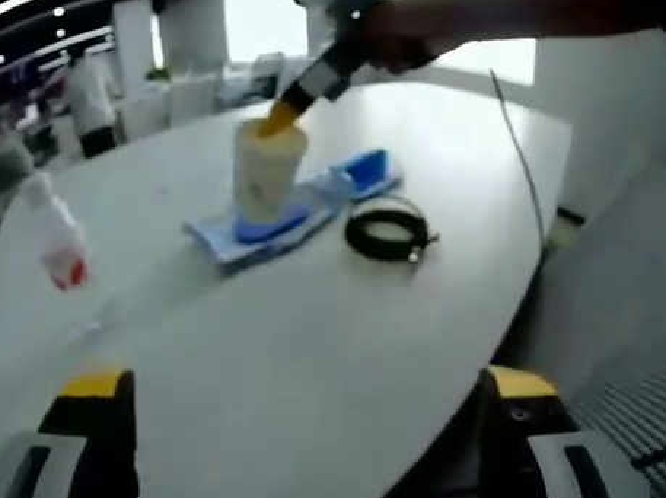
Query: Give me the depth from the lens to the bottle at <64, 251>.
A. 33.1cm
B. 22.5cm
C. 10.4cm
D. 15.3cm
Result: B
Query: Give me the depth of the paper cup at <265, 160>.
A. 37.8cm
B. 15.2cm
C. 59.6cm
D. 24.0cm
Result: D
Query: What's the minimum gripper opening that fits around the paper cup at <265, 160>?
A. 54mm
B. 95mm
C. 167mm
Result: A
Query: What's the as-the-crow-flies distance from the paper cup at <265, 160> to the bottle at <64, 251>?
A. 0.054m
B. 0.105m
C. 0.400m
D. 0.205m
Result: D
